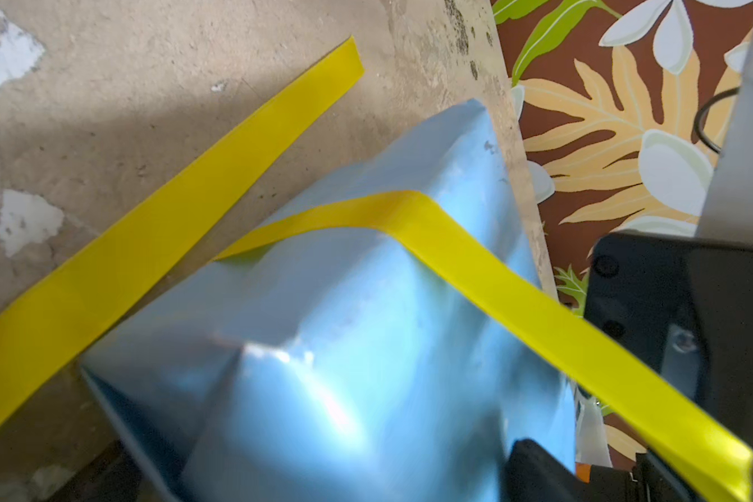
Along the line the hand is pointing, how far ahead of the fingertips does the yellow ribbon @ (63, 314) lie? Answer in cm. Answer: Approx. 1.7 centimetres.
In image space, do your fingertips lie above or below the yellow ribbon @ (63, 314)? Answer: In the camera image, the fingertips are below the yellow ribbon @ (63, 314).
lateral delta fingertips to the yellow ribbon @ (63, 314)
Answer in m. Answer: I'd say 0.068 metres to the left.
